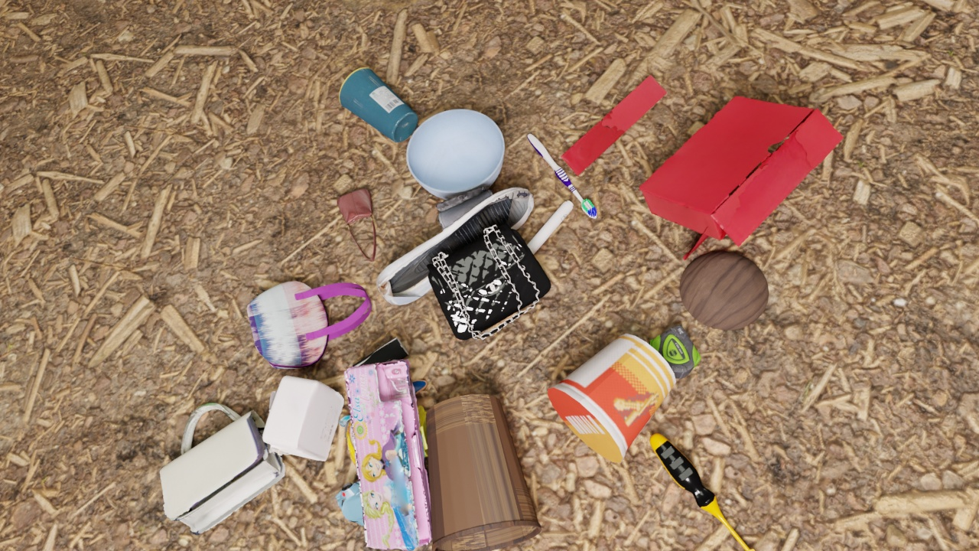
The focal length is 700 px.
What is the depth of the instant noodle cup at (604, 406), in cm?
89.3
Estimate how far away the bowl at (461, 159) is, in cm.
108.8
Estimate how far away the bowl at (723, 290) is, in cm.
96.6
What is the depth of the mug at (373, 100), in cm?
115.7
